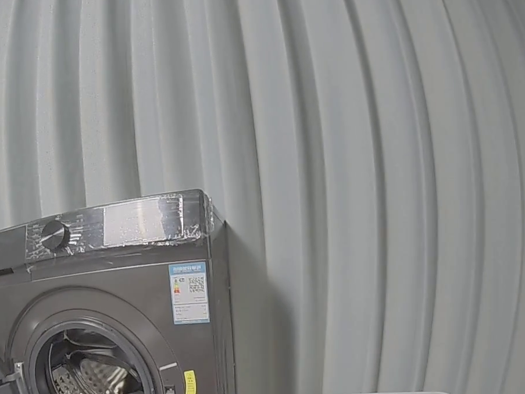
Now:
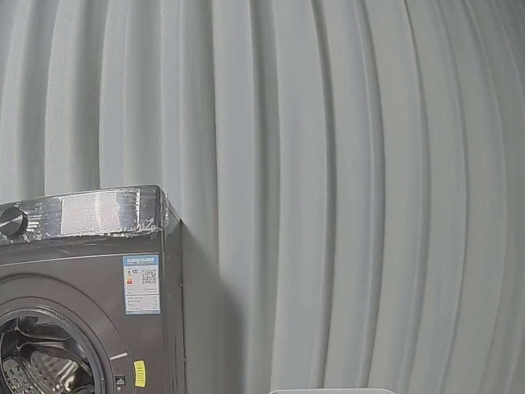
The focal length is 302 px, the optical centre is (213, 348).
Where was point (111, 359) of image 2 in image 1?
[160, 369]
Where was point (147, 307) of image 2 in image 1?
[195, 316]
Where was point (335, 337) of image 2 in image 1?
[390, 336]
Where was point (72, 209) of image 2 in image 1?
[115, 219]
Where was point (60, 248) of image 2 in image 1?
[104, 259]
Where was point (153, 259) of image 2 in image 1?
[200, 266]
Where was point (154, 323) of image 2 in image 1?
[203, 331]
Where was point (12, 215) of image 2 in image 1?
[54, 228]
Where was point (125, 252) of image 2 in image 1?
[170, 260]
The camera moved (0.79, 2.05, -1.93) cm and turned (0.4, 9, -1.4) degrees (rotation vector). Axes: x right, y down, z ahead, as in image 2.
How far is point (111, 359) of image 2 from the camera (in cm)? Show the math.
Same point in image 1: (160, 369)
Lens distortion: small
Without the rotation = (160, 369) rotated by (-0.4, -9, 1.4) degrees = (109, 370)
Shift in y = 370 - 359 = 11 px
Pixels from centre = 370 - 348 = 22 px
Depth = (focal length × move down - pixels from centre × move ahead) / shift = (302 × 2.05 - 22 × (-1.93)) / 11 = (619.1 - (-42.46)) / 11 = 661.56 / 11 = 60.1 cm
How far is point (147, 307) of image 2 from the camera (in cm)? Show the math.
Same point in image 1: (195, 316)
Lens distortion: small
Without the rotation = (195, 316) rotated by (-0.4, -9, 1.4) degrees = (147, 316)
Shift in y = 316 - 307 = 9 px, too small to triangulate
Estimated depth ≈ 56.5 cm
